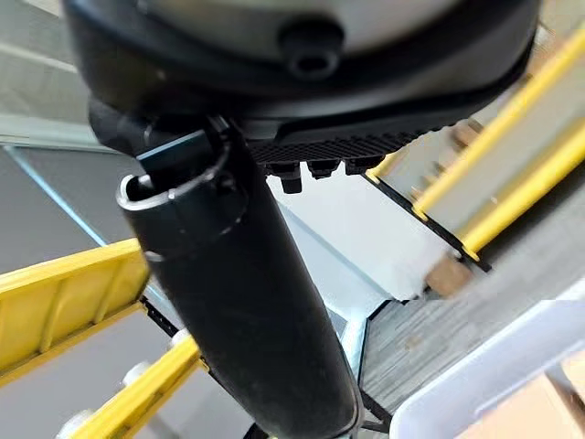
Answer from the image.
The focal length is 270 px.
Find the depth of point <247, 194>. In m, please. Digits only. 0.058
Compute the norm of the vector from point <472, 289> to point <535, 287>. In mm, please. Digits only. 384
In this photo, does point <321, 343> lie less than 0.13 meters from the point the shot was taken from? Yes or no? Yes
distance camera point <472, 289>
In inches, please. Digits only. 60.5
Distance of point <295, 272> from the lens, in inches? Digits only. 2.6
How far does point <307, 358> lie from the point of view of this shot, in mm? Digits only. 64
